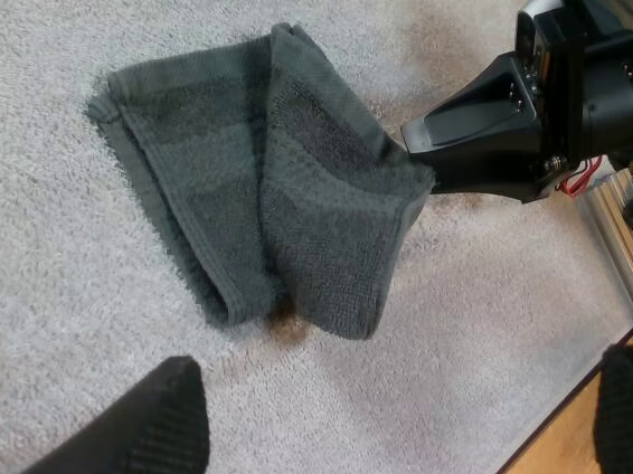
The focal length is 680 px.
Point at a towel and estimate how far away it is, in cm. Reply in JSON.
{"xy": [279, 207], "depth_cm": 34.9}
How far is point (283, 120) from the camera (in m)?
0.368
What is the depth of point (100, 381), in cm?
28.1
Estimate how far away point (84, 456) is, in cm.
7.4
